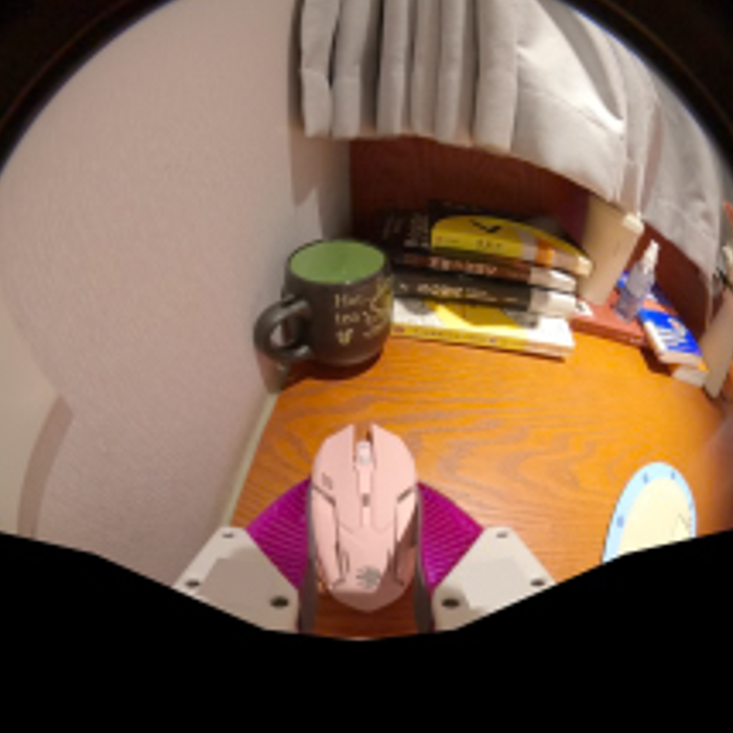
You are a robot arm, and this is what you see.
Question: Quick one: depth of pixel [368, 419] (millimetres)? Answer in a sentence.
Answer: The camera is separated from pixel [368, 419] by 241 millimetres.

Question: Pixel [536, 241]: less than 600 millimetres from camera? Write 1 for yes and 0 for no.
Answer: 1

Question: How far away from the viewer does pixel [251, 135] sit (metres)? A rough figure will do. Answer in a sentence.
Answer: From the viewpoint of this photo, pixel [251, 135] is 0.14 metres away.

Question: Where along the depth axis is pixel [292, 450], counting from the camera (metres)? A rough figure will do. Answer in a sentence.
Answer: Pixel [292, 450] has a depth from the camera of 0.22 metres.

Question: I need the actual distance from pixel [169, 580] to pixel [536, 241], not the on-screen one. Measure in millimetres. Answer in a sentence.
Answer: The actual distance between pixel [169, 580] and pixel [536, 241] is close to 450 millimetres.

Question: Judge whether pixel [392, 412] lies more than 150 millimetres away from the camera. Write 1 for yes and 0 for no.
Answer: 1

